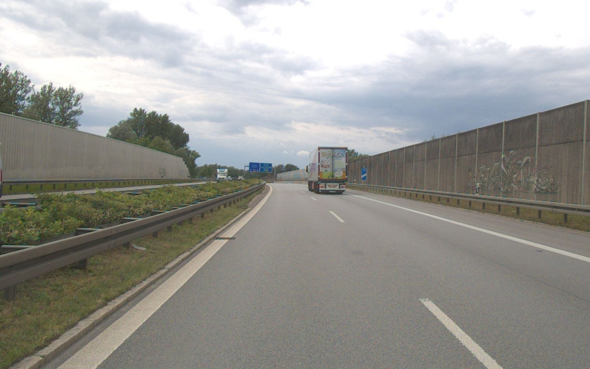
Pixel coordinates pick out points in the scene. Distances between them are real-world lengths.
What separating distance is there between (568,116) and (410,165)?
2797cm

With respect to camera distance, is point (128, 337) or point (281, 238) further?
point (281, 238)

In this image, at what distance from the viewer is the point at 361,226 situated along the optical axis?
57.5ft

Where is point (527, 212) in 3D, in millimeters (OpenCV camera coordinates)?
(9501, 1103, 22843)

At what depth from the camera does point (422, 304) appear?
22.5ft

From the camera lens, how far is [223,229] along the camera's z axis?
51.4ft

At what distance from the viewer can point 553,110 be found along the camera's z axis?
23179mm

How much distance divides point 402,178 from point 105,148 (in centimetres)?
2840

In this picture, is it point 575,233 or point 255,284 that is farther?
point 575,233

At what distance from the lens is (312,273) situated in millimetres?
9049

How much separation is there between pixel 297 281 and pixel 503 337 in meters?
3.64

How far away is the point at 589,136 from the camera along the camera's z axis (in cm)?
2027

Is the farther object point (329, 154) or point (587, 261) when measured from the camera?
point (329, 154)

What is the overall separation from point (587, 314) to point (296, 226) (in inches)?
457

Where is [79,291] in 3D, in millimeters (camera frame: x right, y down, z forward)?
(-2552, 1209, 6806)

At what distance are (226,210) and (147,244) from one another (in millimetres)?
11525

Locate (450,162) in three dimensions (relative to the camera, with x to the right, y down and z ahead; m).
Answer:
(10.50, -1.42, 37.94)

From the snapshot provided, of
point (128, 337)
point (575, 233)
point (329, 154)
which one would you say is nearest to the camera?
point (128, 337)

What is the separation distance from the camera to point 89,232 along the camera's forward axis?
26.0 ft

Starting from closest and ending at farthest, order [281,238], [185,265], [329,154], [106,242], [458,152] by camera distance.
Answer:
[106,242] → [185,265] → [281,238] → [458,152] → [329,154]

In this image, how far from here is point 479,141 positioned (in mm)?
32147

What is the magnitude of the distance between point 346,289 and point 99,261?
143 inches

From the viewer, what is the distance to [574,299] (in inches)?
280
